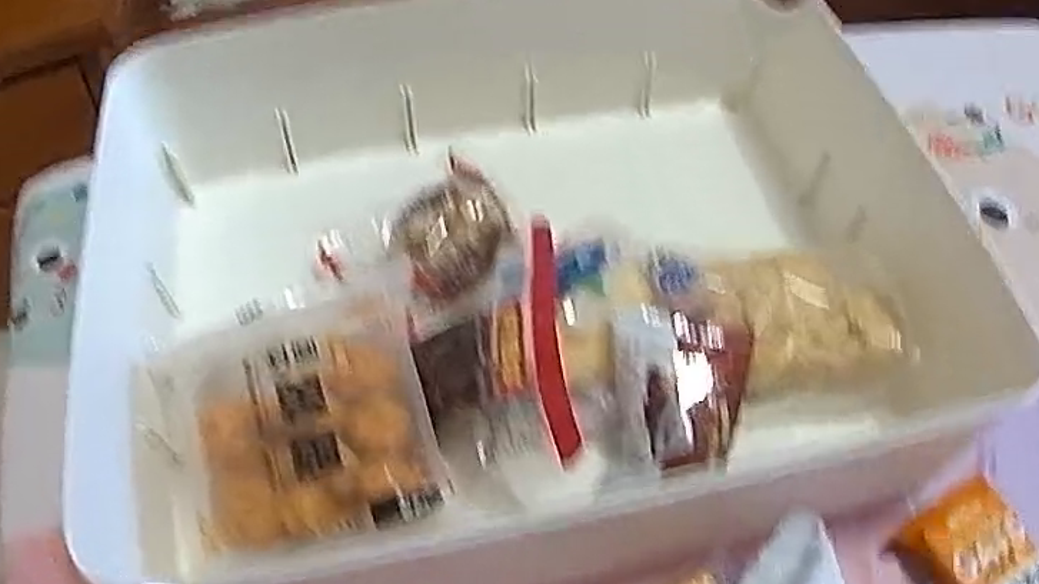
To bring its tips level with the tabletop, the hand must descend 17 centimetres.
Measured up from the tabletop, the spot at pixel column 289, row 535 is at 4 centimetres.
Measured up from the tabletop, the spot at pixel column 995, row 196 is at 0 centimetres.
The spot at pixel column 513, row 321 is 6 centimetres above the tabletop.
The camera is 30 centimetres above the tabletop.
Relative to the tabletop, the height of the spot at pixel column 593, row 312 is 4 centimetres.
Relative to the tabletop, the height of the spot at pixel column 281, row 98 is 5 centimetres.
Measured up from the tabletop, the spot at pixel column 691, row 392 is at 4 centimetres.
